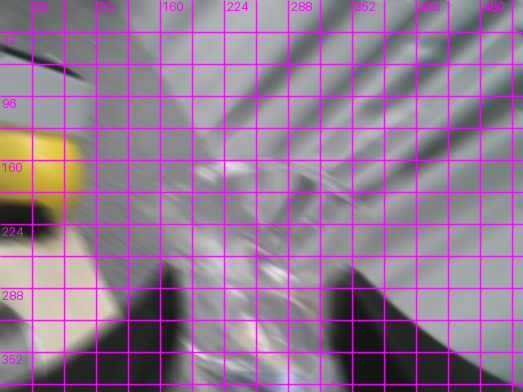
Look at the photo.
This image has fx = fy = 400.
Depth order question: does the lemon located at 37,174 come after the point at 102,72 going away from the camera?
no
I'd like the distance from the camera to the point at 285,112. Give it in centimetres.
approx. 59 cm
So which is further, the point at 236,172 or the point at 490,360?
the point at 490,360
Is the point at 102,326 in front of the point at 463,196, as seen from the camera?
yes
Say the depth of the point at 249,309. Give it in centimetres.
approx. 10 cm
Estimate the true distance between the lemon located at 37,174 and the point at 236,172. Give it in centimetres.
approx. 21 cm
